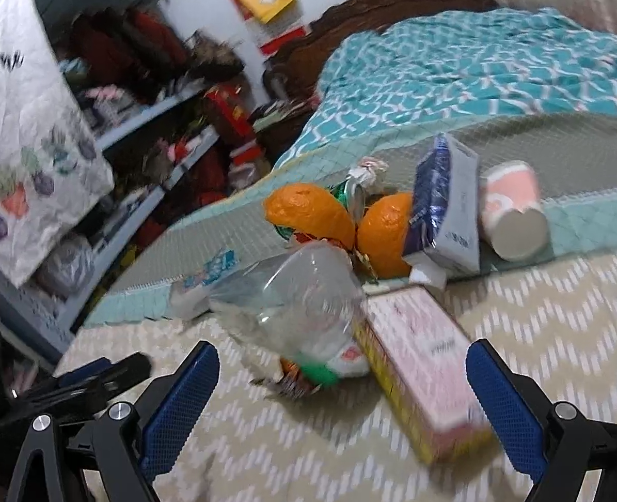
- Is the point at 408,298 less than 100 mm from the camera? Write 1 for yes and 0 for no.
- 0
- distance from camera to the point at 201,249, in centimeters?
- 54.4 cm.
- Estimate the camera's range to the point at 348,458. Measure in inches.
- About 6.7 in.
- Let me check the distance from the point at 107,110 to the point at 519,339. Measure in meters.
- Roughly 1.703 m.
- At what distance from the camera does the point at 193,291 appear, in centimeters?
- The camera is 35.0 cm from the point at 193,291.
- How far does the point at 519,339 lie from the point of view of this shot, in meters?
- That's 0.172 m.
